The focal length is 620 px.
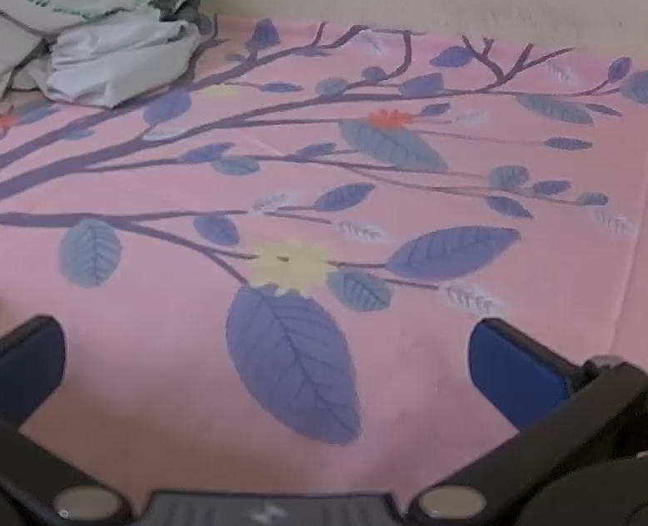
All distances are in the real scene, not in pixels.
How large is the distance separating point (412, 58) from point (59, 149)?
238mm

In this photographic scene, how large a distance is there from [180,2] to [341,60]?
13.2 cm

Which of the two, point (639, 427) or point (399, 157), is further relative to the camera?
point (399, 157)

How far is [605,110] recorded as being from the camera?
0.33 metres

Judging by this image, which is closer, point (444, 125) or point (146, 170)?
point (146, 170)

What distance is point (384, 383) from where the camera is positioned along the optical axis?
179mm

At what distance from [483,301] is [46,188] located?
0.665 ft

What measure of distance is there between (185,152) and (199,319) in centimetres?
12.4

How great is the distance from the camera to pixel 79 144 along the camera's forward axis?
309 millimetres

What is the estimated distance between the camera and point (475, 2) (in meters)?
0.38

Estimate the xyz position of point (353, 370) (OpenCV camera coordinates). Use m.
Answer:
(0.009, 0.032, 0.183)

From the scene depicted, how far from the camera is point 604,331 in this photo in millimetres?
189

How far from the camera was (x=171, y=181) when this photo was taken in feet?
0.90

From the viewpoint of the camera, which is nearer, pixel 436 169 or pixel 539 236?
pixel 539 236

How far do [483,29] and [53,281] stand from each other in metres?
0.32

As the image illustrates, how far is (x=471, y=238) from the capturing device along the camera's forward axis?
23.4cm

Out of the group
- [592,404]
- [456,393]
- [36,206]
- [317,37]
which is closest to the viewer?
[592,404]

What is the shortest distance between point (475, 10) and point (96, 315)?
0.32 metres

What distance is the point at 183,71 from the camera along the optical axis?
0.39 meters

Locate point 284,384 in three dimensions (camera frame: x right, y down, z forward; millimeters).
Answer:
(-11, 36, 180)

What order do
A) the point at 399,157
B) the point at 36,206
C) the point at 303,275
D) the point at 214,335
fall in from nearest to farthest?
the point at 214,335 → the point at 303,275 → the point at 36,206 → the point at 399,157

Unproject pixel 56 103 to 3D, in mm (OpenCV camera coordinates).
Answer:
(-170, -99, 360)

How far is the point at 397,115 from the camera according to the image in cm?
33.1
